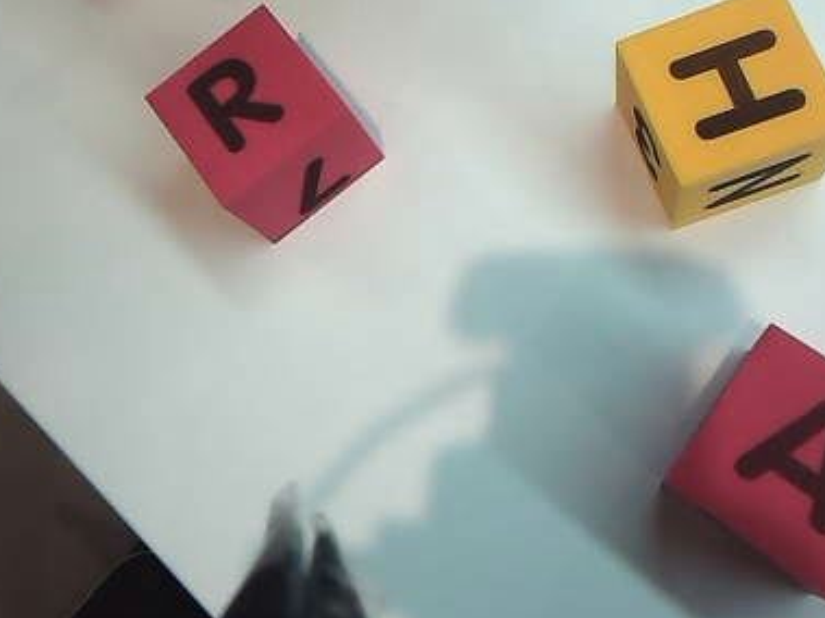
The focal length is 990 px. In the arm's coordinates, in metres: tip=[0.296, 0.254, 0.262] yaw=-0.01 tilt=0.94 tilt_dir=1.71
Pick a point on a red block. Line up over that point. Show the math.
Red block: at (808, 464)
Where the gripper would land: (522, 557)
Gap right in the picture ≈ 0.078 m
Gap up in the picture ≈ 0.024 m
Picture right, in the arm's axes = (cos(yaw), sin(yaw)) = (cos(-0.01), sin(-0.01)) = (1.000, -0.010)
Picture up, in the arm's axes = (-sin(yaw), cos(yaw)) = (0.010, 1.000)
Move = gap right × picture right + gap up × picture up = 0.078 × (1.000, -0.010) + 0.024 × (0.010, 1.000) = (0.078, 0.023) m
New position = tip + move = (0.296, 0.254) + (0.078, 0.023) = (0.374, 0.277) m
Length of the move = √(0.078² + 0.023²) = 0.081 m
Lined up already (within 0.02 m)? 0.081 ≥ 0.02, so no
